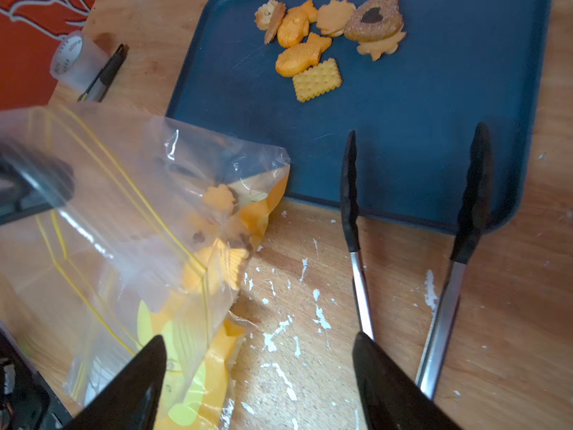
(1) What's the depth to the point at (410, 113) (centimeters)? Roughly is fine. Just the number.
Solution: 24
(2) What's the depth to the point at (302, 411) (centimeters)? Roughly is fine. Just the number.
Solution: 21
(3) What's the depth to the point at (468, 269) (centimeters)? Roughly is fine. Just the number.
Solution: 21
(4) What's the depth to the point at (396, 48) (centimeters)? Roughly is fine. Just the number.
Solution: 24
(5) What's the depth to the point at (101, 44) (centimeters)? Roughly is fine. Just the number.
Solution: 45
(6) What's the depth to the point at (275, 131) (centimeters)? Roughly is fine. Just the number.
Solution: 28
